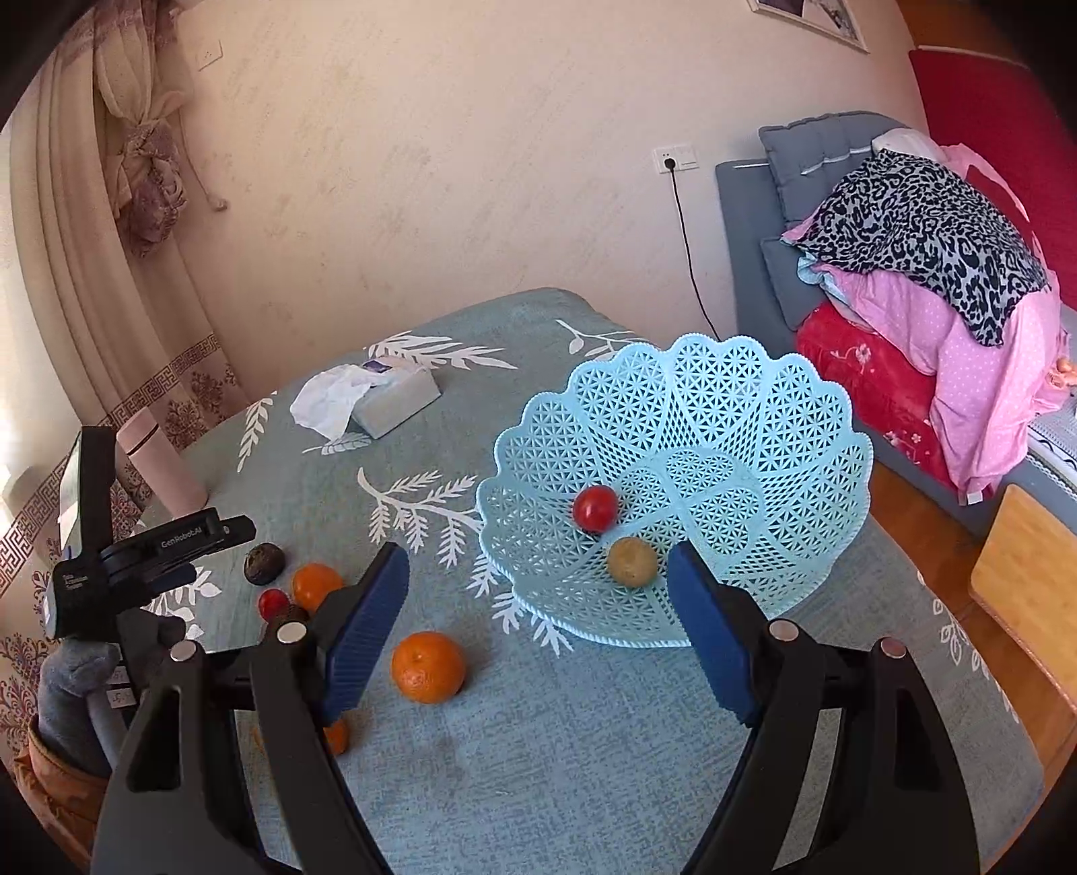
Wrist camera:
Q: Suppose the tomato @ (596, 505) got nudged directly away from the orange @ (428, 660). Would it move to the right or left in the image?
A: right
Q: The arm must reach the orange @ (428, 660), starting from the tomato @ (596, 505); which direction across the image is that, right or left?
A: left
